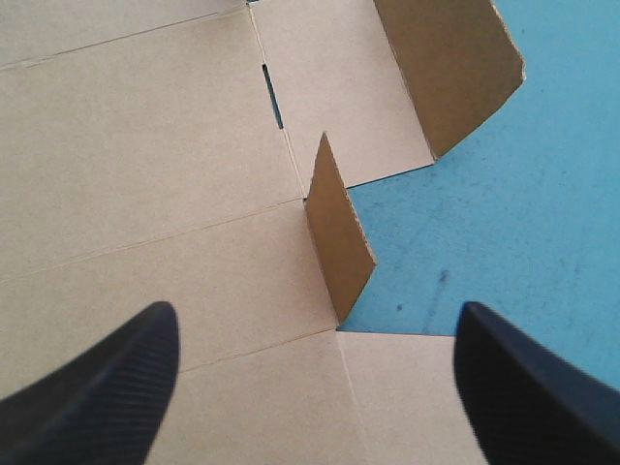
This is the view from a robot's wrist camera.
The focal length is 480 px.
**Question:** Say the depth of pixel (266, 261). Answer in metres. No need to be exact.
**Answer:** 0.34

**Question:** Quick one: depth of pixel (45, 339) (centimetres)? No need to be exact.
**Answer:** 33

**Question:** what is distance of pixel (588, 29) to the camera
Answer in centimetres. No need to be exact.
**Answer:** 39

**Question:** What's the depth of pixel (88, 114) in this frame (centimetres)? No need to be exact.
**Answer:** 38

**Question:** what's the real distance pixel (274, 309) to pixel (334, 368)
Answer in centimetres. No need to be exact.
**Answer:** 6

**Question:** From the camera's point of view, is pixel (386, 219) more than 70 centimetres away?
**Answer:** No

